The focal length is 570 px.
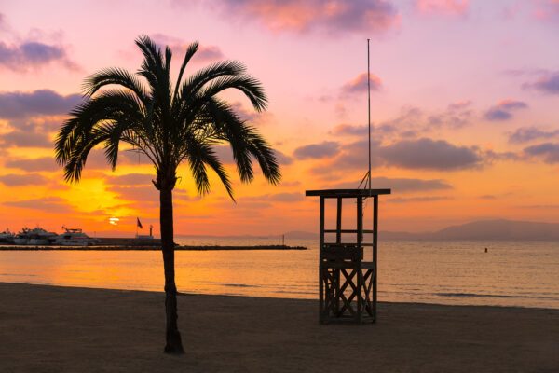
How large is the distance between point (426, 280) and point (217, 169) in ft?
169

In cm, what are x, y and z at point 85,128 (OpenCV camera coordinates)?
(-472, -141, 1379)

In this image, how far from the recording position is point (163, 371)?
12.2m

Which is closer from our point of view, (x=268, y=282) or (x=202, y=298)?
(x=202, y=298)

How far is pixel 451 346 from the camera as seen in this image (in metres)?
15.5

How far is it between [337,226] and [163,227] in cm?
746

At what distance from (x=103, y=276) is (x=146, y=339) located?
1908 inches

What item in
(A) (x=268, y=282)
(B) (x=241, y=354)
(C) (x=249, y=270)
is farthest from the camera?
(C) (x=249, y=270)

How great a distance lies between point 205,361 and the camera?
13359mm

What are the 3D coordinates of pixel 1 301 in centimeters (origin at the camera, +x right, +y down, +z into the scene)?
(-1260, 521, 2570)

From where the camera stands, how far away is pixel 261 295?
40.8 meters

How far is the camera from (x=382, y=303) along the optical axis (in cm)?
2578

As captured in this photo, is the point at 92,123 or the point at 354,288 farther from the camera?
the point at 354,288

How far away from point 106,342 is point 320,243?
7.25m

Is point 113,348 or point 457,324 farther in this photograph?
point 457,324

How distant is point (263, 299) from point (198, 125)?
50.4 feet

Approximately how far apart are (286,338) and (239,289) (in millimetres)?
30319

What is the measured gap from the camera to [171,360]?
13367mm

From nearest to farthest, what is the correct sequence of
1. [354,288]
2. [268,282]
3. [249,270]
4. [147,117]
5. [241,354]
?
[147,117] → [241,354] → [354,288] → [268,282] → [249,270]

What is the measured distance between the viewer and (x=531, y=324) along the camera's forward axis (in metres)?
19.5

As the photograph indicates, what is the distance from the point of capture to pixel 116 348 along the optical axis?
14.9m

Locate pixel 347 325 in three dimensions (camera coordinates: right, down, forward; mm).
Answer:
(2266, 4609, 18781)

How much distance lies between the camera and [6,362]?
12891mm
